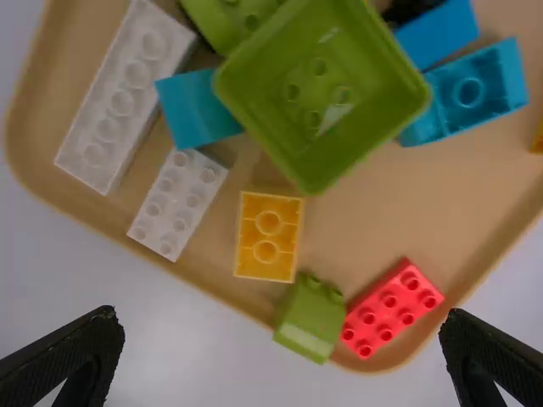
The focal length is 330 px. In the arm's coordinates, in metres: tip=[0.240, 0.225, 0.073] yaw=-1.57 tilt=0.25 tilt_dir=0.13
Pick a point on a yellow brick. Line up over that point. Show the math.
Yellow brick: pixel (267, 236)
Spot straight below the gripper: (285, 240)
Offset right in the picture ≈ -0.010 m
Offset up in the picture ≈ 0.002 m
Picture right, in the arm's axes = (cos(yaw), sin(yaw)) = (cos(-1.57), sin(-1.57)) = (0.001, -1.000)
Picture up, in the arm's axes = (-sin(yaw), cos(yaw)) = (1.000, 0.001)
Move = offset right · picture right + offset up · picture up = -0.010 · (0.001, -1.000) + 0.002 · (1.000, 0.001) = (0.002, 0.010) m
New position = tip + move = (0.240, 0.225) + (0.002, 0.010) = (0.242, 0.235) m
Length of the move = √(0.002² + 0.010²) = 0.010 m
Lined up before moving (within 0.02 m)? 0.010 < 0.02, so yes
